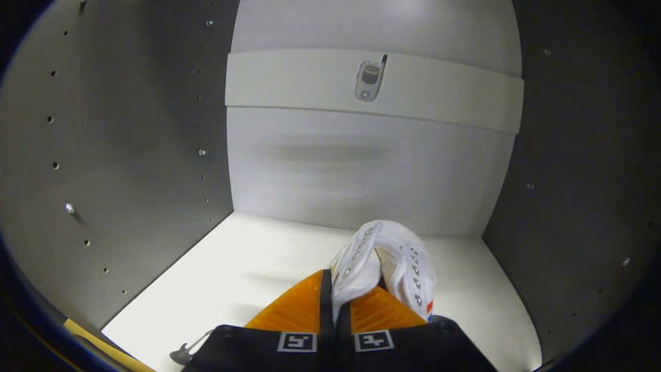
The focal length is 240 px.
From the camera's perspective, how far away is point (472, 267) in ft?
0.696

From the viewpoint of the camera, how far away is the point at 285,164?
27.4 cm

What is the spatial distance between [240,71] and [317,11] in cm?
11.8

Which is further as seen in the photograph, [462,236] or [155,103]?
[462,236]

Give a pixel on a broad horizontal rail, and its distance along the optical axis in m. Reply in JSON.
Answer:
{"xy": [302, 82], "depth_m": 0.228}

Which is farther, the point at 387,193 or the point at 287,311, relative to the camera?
the point at 387,193

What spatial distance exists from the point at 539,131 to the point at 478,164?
0.087 metres

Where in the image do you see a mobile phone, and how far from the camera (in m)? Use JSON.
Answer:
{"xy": [370, 80], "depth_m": 0.216}

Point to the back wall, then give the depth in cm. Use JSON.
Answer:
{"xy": [366, 164], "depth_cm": 25.7}

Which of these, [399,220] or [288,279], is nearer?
[288,279]

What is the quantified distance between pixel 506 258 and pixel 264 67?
36.5cm

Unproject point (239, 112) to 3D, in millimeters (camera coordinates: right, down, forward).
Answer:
(-109, -98, 255)

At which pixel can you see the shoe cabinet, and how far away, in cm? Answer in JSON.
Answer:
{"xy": [156, 135], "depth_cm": 16.0}

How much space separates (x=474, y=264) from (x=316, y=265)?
17.3 cm

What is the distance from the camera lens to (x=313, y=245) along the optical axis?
0.853ft

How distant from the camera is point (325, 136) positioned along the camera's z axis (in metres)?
0.251

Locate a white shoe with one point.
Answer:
(385,262)

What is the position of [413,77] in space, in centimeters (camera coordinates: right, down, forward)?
(8.4, -12.4, 20.7)

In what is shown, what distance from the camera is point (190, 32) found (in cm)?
15.0

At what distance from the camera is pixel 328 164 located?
0.868 ft

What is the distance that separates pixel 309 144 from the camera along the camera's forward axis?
258mm

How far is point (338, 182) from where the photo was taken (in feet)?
0.892
